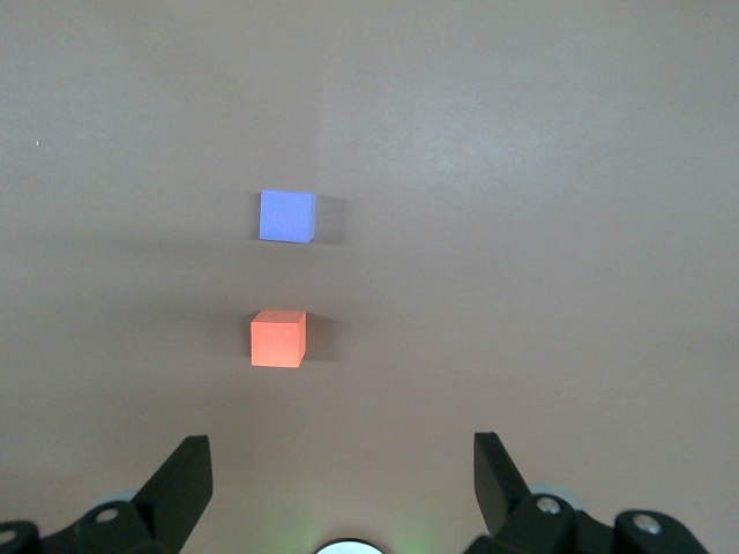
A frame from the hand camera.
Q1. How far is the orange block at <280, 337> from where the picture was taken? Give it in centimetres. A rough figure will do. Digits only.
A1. 58

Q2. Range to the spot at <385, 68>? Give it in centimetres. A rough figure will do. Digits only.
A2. 57

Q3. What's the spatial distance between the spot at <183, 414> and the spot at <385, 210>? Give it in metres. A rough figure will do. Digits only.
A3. 0.43

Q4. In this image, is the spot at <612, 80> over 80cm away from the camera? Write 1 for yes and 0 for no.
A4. 0

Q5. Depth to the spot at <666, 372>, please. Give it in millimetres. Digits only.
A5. 645

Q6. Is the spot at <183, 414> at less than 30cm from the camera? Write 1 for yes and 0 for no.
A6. 0

